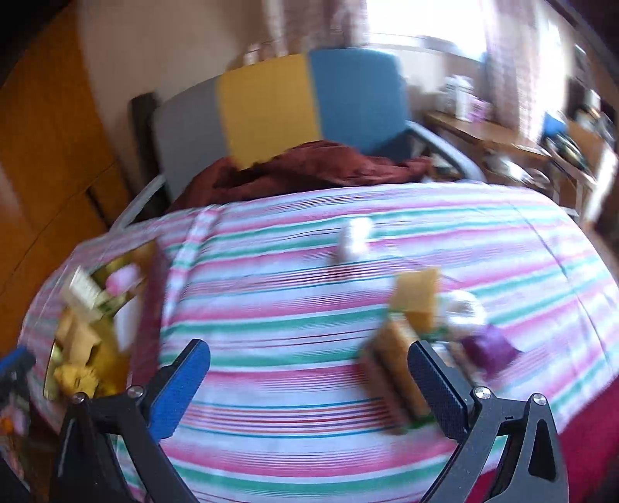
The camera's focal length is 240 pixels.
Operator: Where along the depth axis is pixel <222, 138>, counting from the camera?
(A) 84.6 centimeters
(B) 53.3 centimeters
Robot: (A)
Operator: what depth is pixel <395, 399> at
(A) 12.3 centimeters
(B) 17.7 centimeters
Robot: (B)
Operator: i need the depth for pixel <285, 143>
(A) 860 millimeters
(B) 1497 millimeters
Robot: (A)
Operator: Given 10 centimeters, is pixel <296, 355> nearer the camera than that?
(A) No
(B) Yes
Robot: (A)
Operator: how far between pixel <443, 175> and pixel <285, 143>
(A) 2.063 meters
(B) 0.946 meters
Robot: (B)
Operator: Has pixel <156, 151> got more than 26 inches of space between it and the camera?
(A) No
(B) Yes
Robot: (B)
